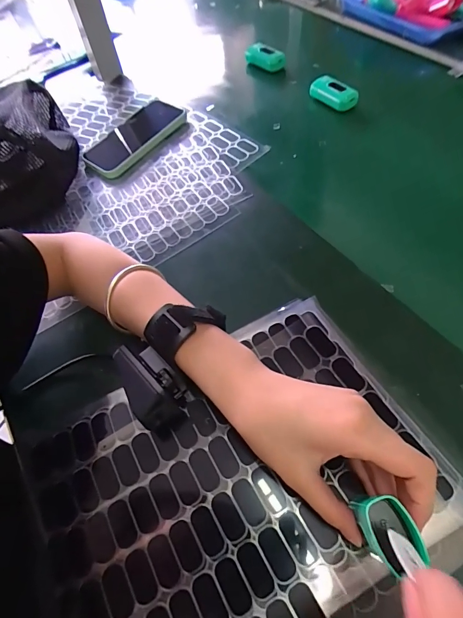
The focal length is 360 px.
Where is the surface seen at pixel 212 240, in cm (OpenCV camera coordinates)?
(-2.0, -7.5, 39.9)

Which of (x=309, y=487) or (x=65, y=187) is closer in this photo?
(x=309, y=487)

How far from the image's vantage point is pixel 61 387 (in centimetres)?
32.5

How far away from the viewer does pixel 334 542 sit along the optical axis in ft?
0.783

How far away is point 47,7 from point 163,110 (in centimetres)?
57.5

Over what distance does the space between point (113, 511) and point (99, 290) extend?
0.585 ft

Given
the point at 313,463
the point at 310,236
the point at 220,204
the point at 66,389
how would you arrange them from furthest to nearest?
the point at 220,204 > the point at 310,236 > the point at 66,389 > the point at 313,463

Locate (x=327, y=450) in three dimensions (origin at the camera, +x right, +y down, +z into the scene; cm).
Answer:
(5.5, 8.1, 20.7)

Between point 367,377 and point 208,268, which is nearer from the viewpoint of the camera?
point 367,377

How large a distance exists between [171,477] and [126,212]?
1.003 ft

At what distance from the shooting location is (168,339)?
0.863 feet

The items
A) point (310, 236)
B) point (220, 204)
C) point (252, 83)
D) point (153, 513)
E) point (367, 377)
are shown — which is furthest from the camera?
point (252, 83)

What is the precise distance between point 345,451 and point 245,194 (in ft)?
1.012

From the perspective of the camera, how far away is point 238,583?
0.232 metres

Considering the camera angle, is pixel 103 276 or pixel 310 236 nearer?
pixel 103 276

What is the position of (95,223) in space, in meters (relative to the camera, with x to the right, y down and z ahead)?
(-0.163, -0.103, 0.435)

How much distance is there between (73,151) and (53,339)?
24.9 centimetres

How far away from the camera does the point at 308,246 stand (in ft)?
1.209

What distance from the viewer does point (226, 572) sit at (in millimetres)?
235

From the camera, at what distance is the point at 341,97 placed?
0.496 meters

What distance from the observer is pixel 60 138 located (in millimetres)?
469

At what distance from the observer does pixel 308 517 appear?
247mm

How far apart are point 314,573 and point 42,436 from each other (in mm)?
227
